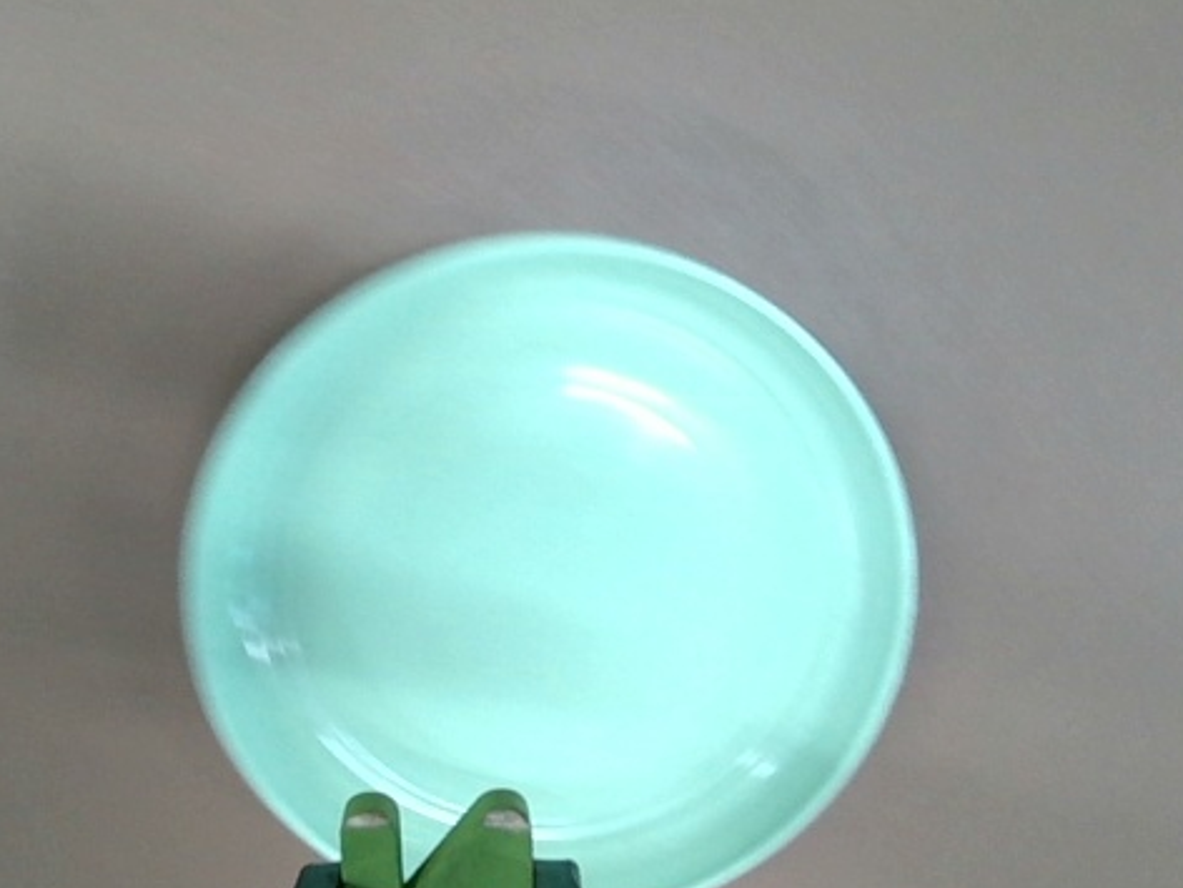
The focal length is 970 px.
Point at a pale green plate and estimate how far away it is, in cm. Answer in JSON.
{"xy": [550, 525], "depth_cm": 28.0}
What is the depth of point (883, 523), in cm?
26.4
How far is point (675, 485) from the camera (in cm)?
27.7
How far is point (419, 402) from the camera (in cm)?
27.0
